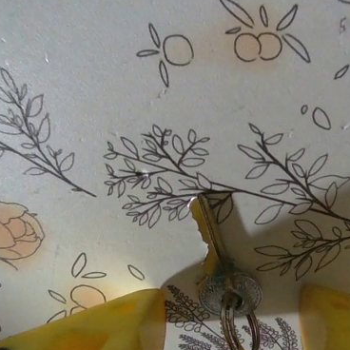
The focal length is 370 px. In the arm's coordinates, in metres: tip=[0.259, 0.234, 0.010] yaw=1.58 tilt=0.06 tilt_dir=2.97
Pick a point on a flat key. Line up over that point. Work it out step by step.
Flat key: pixel (216, 263)
Going straight down, the gripper lands at: (232, 304)
Error right in the image ≈ -0.004 m
Error up in the image ≈ 0.013 m
Image right, in the arm's axes = (cos(yaw), sin(yaw)) = (cos(1.58), sin(1.58)) = (-0.009, 1.000)
Image up, in the arm's axes = (-sin(yaw), cos(yaw)) = (-1.000, -0.009)
Move = error right · image right + error up · image up = -0.004 · (-0.009, 1.000) + 0.013 · (-1.000, -0.009) = (-0.013, -0.004) m
New position = tip + move = (0.259, 0.234) + (-0.013, -0.004) = (0.246, 0.230) m
Length of the move = √((-0.013)² + (-0.004)²) = 0.014 m
Lined up to begin with (within 0.02 m)? 0.014 < 0.02, so yes
